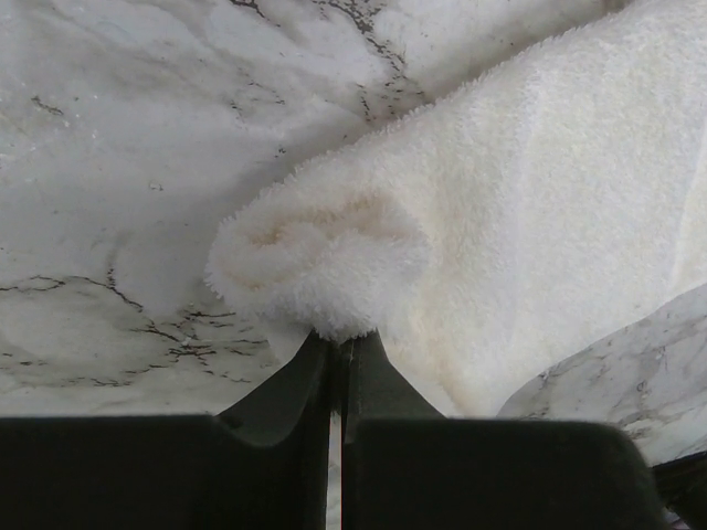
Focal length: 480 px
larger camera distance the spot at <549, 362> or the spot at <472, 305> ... The spot at <549, 362>.
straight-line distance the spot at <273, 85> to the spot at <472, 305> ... 10.0 cm.
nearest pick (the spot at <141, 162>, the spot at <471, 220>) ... The spot at <141, 162>.
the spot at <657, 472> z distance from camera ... 45.4 cm.
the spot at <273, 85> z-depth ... 12.3 cm.
